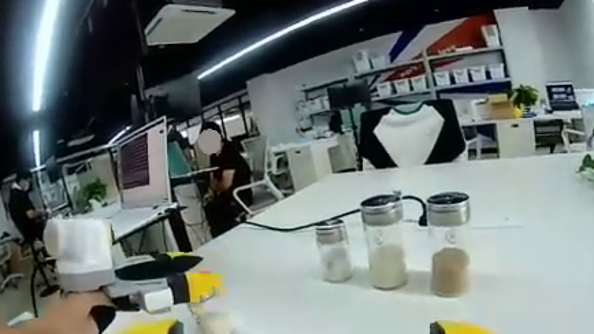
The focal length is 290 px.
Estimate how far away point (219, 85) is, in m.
5.582
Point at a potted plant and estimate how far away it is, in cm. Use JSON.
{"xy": [523, 95], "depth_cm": 215.2}
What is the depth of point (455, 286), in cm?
31.0
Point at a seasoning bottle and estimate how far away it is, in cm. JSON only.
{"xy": [381, 210], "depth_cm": 34.6}
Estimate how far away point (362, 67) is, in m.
4.966
